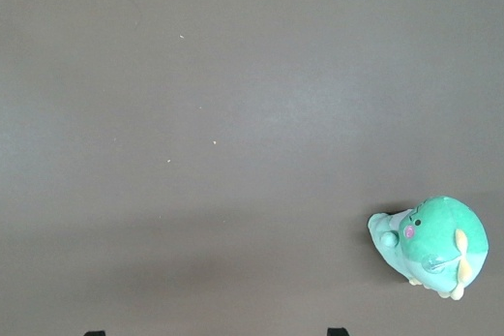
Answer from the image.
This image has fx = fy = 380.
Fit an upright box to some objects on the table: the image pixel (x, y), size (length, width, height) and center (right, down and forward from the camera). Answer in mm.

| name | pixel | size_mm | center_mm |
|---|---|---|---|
| green plush toy | [440, 244] | [121, 100, 173] | [243, 98, 545] |

